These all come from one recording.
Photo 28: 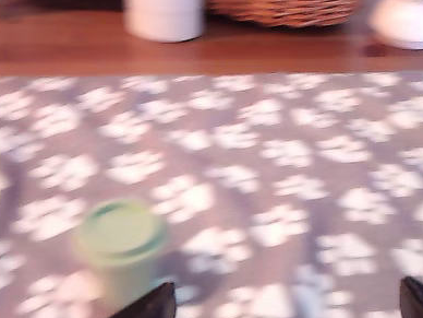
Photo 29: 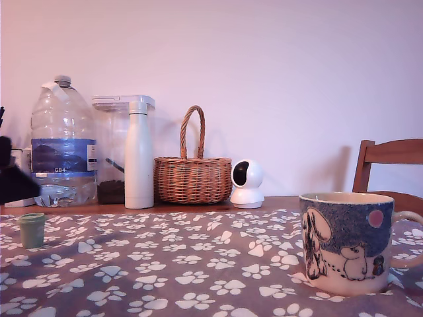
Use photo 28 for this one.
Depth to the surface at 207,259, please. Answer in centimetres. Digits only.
25.0
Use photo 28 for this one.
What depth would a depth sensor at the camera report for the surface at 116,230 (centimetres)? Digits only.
20.7
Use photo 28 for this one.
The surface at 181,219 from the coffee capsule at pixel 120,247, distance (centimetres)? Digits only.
7.7
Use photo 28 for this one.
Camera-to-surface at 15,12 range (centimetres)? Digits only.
53.1
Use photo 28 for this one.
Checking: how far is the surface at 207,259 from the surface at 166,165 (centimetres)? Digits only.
8.0
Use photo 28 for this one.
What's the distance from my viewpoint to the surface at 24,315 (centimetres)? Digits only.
21.9
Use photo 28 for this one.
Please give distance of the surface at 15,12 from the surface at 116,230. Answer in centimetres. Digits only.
40.1
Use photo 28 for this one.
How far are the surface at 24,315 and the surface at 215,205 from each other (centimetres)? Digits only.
11.0
